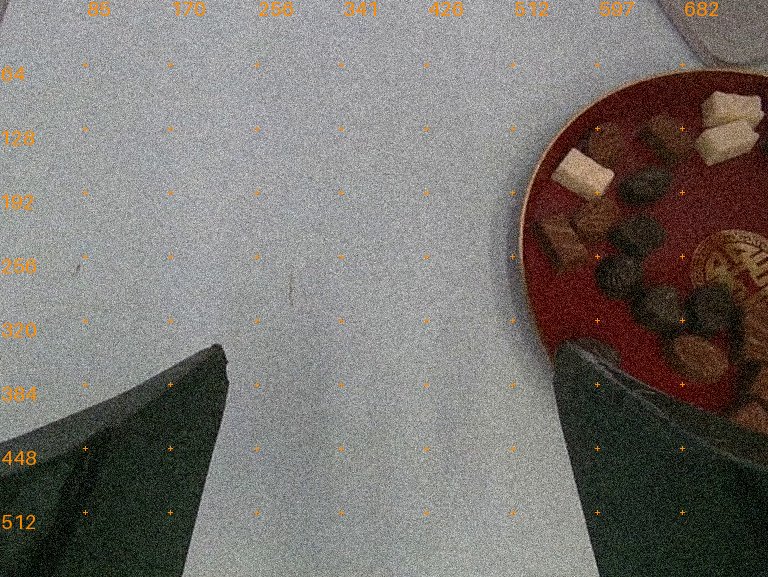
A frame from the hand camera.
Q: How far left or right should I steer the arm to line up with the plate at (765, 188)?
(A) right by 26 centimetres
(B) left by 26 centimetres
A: A
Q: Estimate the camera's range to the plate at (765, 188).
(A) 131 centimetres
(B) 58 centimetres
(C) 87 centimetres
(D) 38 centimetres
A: D
